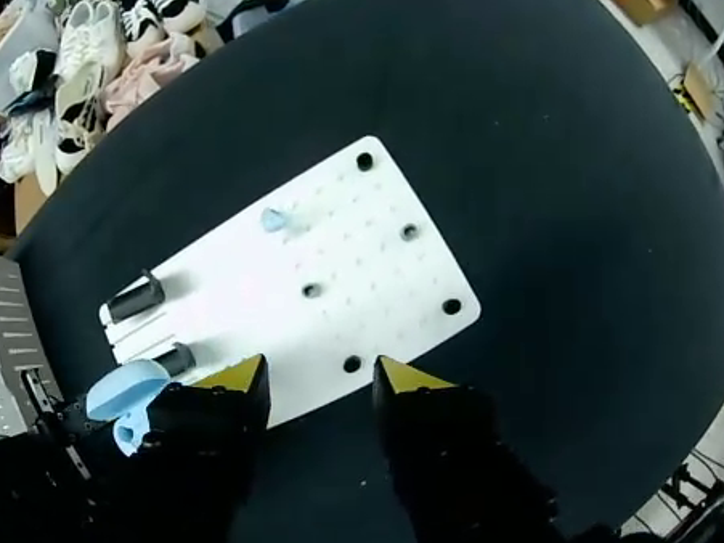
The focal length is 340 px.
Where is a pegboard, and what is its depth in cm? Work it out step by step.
Position in the image: (347, 261)
Opposite edges: (231, 218), (339, 398)
Size in the image = √((339 - 231)² + (398 - 218)²) = 210 px
Physical size ≈ 16.0 cm
Depth = focal length · physical size / size in the image = 340 · 16.0 / 210 = 25.9 cm
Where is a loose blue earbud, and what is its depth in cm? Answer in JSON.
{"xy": [275, 220], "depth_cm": 22.0}
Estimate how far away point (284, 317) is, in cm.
24.2
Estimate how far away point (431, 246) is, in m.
0.23
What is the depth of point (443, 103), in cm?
25.6
